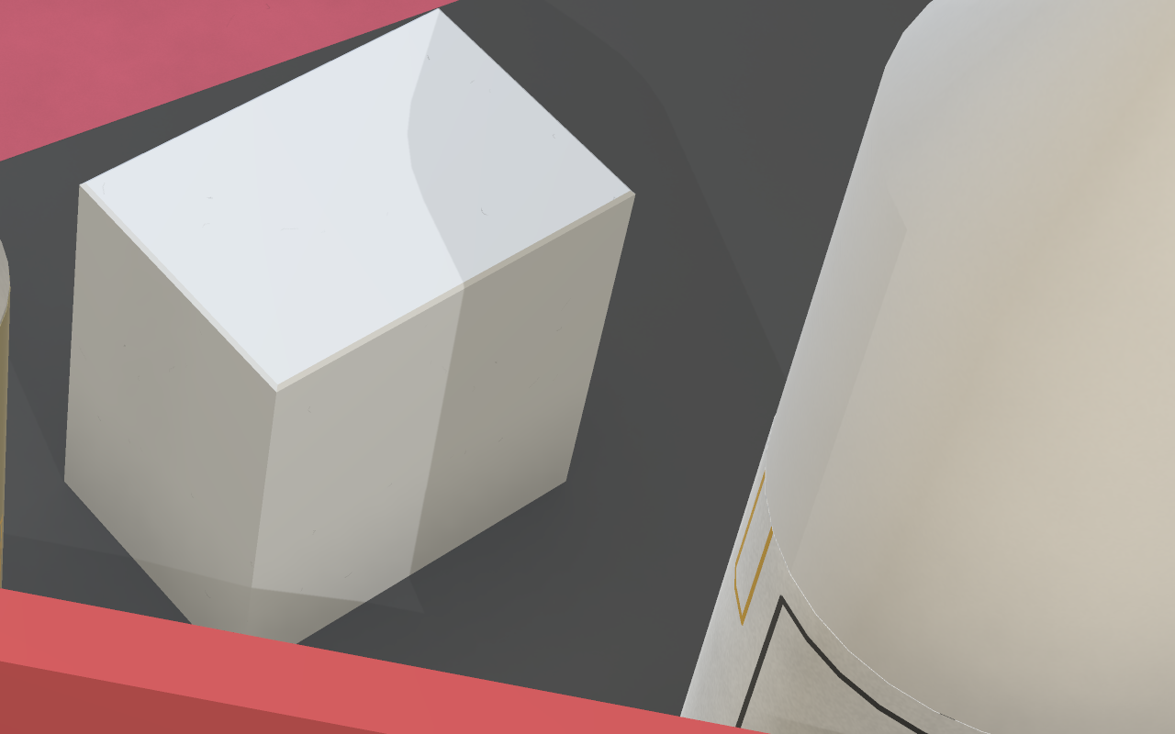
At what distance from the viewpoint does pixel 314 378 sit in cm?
58.7

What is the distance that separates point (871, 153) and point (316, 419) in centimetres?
18.1

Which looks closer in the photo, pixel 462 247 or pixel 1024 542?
pixel 1024 542

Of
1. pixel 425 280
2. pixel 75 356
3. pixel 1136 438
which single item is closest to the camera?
pixel 1136 438

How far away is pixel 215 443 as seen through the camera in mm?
609

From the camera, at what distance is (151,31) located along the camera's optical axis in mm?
1709

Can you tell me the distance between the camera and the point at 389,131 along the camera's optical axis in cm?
62.4

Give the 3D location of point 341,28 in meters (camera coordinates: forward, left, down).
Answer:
(1.731, 0.129, -0.178)

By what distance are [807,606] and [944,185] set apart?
86mm

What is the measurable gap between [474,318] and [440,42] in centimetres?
6.1

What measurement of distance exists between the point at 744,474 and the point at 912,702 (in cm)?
22.4

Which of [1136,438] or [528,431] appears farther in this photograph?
[528,431]

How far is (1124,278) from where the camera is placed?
1.360 feet

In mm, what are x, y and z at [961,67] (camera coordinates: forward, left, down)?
(431, -49, -39)

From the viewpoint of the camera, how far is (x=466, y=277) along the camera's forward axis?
0.603 metres

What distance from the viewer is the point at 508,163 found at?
62.3cm

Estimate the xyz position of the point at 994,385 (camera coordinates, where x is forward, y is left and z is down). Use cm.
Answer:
(43.0, -5.3, 0.2)

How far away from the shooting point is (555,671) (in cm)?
66.3

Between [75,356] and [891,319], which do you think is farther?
[75,356]

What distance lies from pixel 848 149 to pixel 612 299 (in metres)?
0.078

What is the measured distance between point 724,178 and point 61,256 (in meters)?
0.153

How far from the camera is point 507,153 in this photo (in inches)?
24.60

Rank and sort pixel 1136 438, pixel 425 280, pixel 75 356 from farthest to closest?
pixel 75 356 > pixel 425 280 > pixel 1136 438
